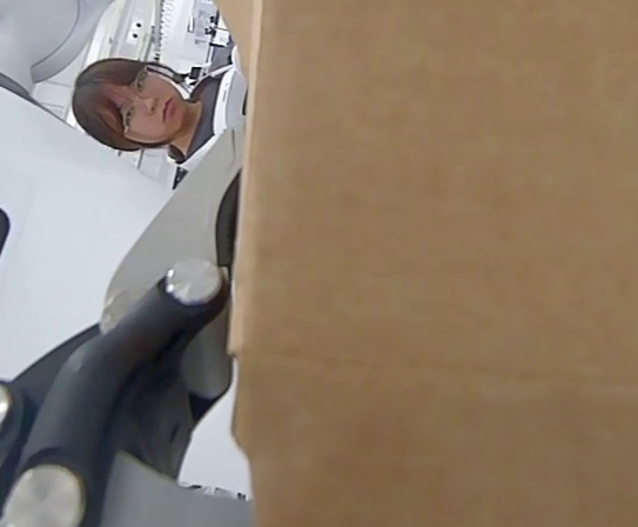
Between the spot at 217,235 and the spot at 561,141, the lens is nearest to the spot at 561,141.
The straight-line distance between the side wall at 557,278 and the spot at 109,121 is 107.1cm.
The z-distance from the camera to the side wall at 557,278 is 6.2cm.
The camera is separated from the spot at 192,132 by 107.5cm.
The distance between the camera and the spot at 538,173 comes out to 6.5cm.
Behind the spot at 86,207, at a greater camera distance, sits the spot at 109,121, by 64.6cm.
